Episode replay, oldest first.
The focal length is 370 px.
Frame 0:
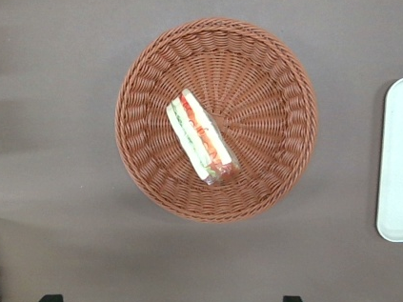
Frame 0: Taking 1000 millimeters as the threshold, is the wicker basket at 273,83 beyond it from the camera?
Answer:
no
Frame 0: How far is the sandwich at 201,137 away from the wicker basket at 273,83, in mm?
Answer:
154 millimeters
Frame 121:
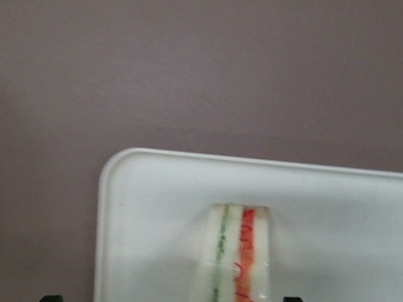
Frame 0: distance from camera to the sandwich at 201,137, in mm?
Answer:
501 millimeters
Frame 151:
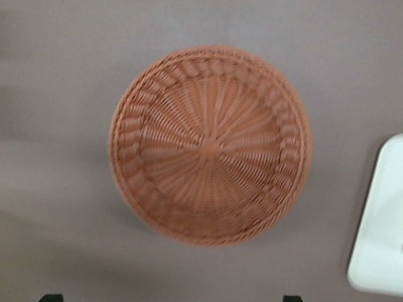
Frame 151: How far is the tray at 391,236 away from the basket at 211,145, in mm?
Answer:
340 millimeters
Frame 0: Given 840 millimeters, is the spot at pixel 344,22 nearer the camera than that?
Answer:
yes
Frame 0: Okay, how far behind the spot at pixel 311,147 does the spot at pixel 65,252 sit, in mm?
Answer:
94 millimeters
